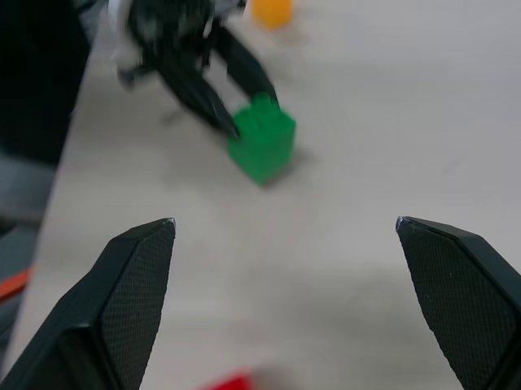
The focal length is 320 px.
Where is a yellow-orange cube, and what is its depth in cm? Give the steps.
Location: (273, 14)
Edge pixels: (252, 14), (291, 14)
Span in the image = 291 - 252 = 39 px
True span ≈ 3.8 cm
Distance from the camera = focal length * true span / span in the image = 320 * 3.8 / 39 = 31.2 cm
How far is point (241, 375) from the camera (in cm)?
14.8
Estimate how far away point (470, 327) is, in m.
0.069
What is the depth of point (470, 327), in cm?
6.9
